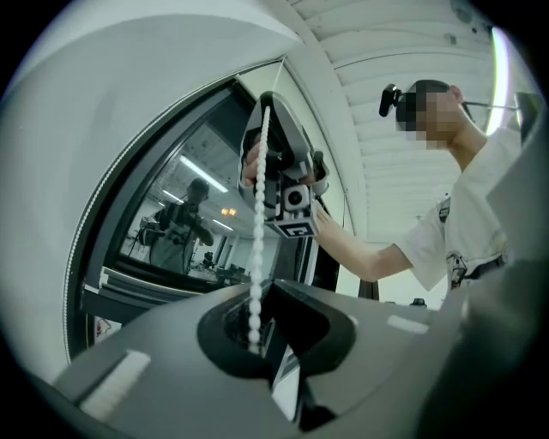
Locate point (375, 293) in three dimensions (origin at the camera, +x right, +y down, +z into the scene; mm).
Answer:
(1973, 1462, 1915)

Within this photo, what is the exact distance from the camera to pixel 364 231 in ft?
8.825

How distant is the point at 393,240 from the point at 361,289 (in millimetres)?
2056

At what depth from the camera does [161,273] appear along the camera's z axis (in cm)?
23.2

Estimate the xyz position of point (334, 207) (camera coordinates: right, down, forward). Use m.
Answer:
(0.580, -0.111, 1.169)

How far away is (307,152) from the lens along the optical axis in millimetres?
147

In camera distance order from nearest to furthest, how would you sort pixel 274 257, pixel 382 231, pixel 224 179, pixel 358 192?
pixel 224 179, pixel 274 257, pixel 358 192, pixel 382 231

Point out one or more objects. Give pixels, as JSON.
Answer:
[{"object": "bead chain", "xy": [258, 213]}]

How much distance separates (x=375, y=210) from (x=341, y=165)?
1597 mm

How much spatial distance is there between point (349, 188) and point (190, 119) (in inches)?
71.61

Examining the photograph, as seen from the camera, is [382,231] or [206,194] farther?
[382,231]

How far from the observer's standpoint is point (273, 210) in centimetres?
16.7

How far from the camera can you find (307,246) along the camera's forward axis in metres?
0.707

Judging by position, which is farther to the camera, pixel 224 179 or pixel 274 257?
pixel 274 257

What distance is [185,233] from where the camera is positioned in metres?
0.289

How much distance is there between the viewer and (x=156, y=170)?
0.223 meters

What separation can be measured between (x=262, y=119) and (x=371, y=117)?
1599 mm

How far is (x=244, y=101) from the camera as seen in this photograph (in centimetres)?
38.4
